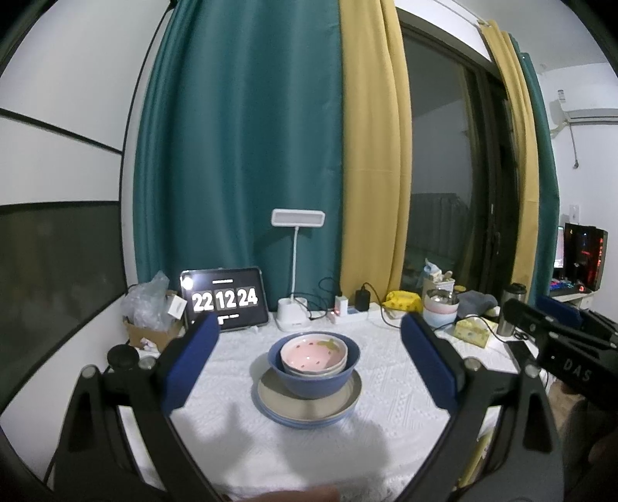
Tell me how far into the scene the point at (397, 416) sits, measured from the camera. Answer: 0.332 metres
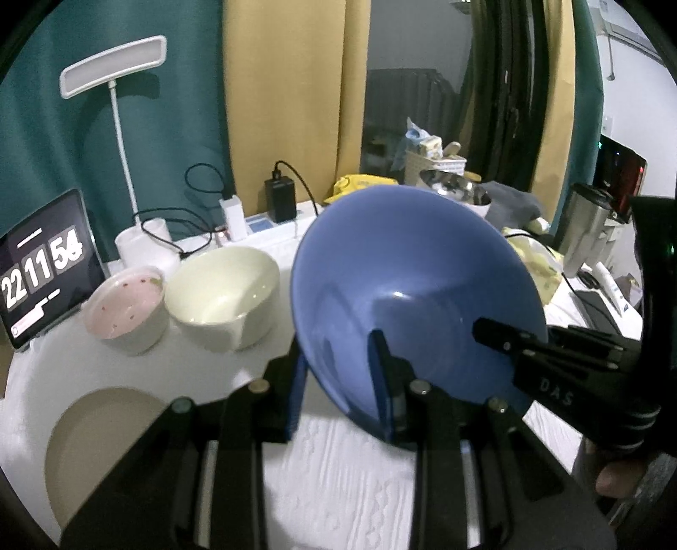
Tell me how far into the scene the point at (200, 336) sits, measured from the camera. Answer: 0.202 metres
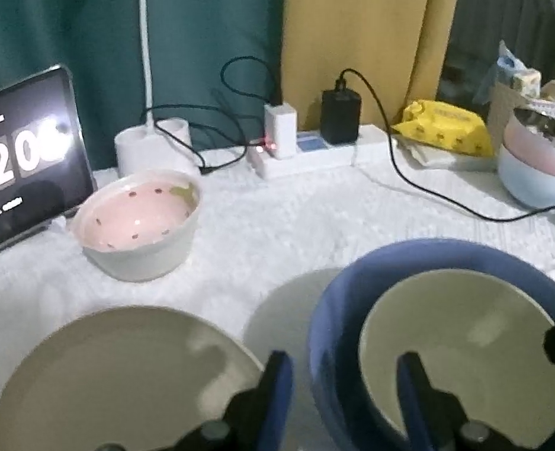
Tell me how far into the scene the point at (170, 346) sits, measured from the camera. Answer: 0.220 metres
